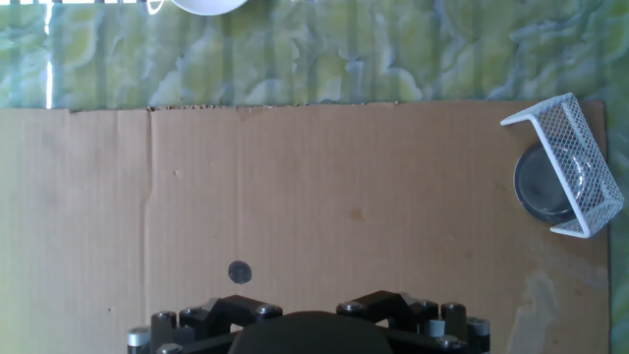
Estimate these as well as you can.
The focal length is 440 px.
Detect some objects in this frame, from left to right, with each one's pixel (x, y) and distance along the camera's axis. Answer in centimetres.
1. brown cardboard sheet: [112, 220], 40.6 cm
2. dark round disc: [240, 272], 41.0 cm
3. white wire mesh basket: [586, 179], 39.5 cm

